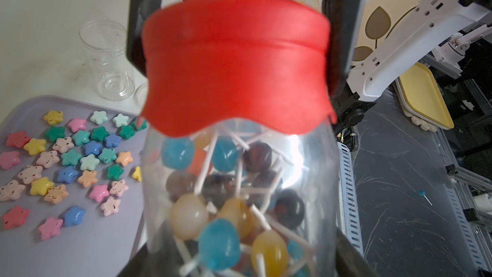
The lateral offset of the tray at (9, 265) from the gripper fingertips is 276 millimetres to the left.
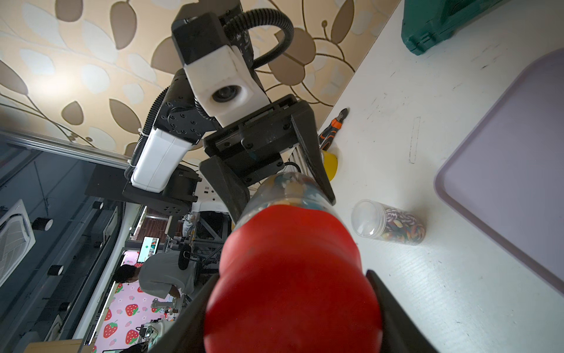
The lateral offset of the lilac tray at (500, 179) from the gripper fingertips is 282 millimetres to the right.
